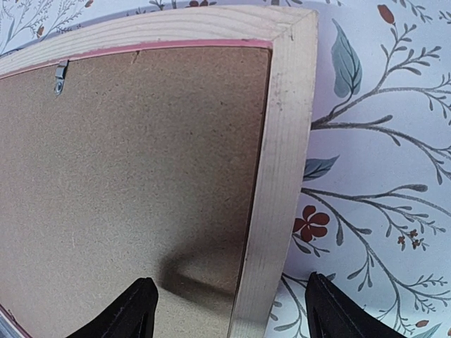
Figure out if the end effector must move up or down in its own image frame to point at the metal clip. Head up to aim at the metal clip.
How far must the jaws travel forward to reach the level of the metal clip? Close to 5.7 centimeters.
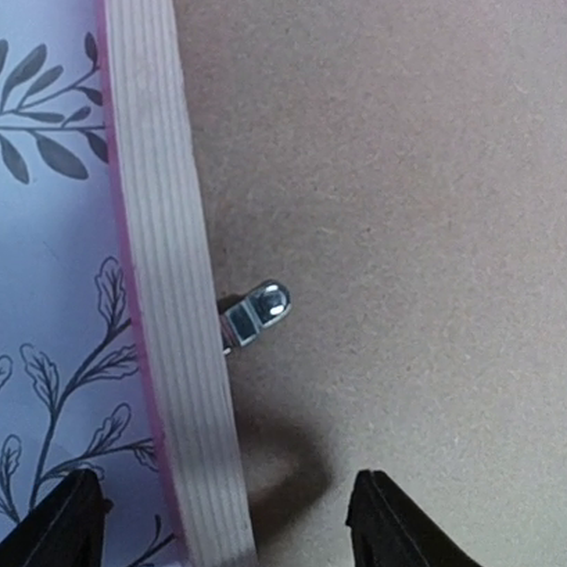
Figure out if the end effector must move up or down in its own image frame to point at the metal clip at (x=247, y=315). Head up to aim at the metal clip at (x=247, y=315).
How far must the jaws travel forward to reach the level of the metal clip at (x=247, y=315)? Close to 2.6 centimeters.
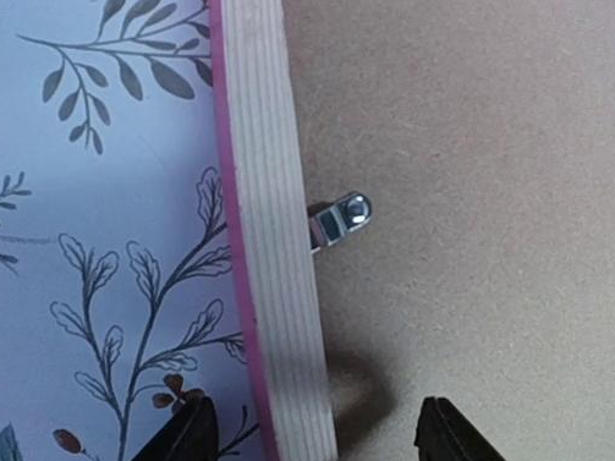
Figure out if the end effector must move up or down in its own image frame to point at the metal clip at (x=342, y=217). Head up to aim at the metal clip at (x=342, y=217).
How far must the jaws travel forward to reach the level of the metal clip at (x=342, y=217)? Close to 3.1 centimeters.
